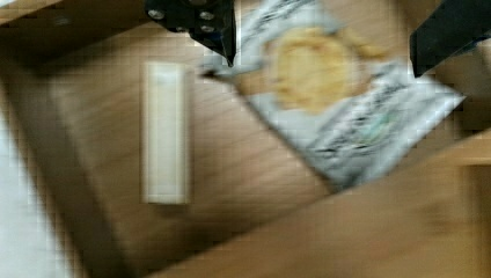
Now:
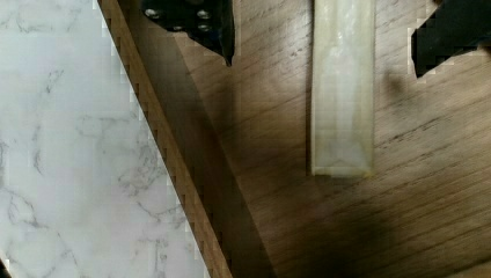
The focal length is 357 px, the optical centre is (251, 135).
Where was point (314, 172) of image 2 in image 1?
[147, 200]
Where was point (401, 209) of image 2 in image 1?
[210, 222]
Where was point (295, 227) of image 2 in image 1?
[141, 236]
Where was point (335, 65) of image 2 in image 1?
[160, 132]
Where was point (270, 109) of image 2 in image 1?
[127, 155]
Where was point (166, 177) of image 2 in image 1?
hidden
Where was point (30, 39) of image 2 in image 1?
out of view
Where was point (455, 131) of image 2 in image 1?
[244, 172]
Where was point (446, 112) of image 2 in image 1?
[239, 161]
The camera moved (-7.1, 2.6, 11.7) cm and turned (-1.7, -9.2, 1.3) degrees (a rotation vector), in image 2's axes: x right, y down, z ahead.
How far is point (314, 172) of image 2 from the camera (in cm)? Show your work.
In image 1: (147, 200)
Lens distortion: small
Without the rotation = (147, 200) rotated by (1.7, 9.2, -1.3) degrees = (209, 189)
Disparity in x = 209 - 314 = -105 px
Pixels from centre = 209 - 251 = -42 px
Depth = (focal length * move right - pixels from centre * move ahead) / disparity = (357 * (-7.1) - (-42) * 11.7) / (-105) = (-2534.7 - (-491.4)) / (-105) = -2043.3 / (-105) = 19.5 cm
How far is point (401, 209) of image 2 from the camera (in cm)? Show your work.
In image 1: (210, 222)
Lens distortion: small
Without the rotation = (210, 222) rotated by (1.7, 9.2, -1.3) degrees = (269, 211)
Disparity in x = 269 - 401 = -132 px
Pixels from centre = 269 - 251 = 18 px
Depth = (focal length * move right - pixels from centre * move ahead) / disparity = (357 * (-7.1) - 18 * 11.7) / (-132) = (-2534.7 - 210.6) / (-132) = -2745.3 / (-132) = 20.8 cm
